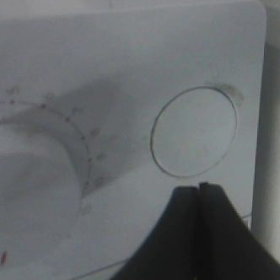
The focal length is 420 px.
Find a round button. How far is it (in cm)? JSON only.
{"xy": [194, 132], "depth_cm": 15.2}
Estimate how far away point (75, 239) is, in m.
0.144
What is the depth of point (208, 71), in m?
0.147
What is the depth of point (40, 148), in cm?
11.4
